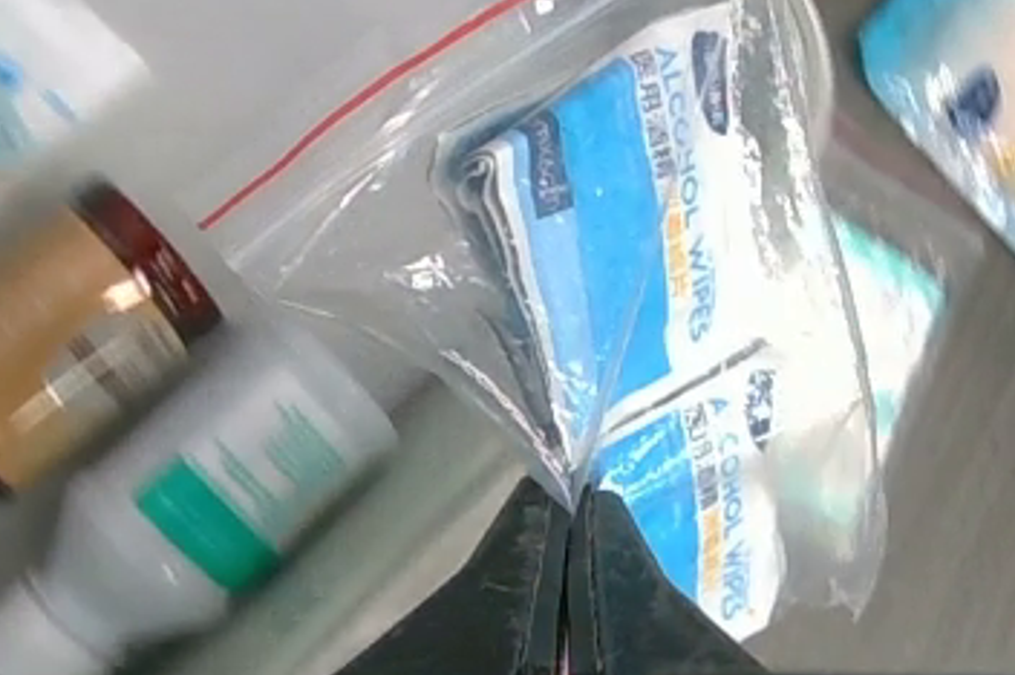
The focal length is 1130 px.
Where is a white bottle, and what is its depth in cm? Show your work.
Position in the image: (209, 494)
Endpoints: (109, 456), (237, 593)
Size in the image = √((237 − 109)² + (593 − 456)²) = 187 px
Real size ≈ 4.2 cm
Distance from the camera = focal length × real size ÷ size in the image = 1130 × 4.2 ÷ 187 = 25.4 cm
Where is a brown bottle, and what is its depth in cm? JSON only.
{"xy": [30, 353], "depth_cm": 23.5}
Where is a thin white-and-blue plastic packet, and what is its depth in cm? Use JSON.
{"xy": [990, 50], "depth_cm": 38.4}
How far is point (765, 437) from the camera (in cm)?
17.0
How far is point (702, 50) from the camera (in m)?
0.15
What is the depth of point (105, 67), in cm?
26.3
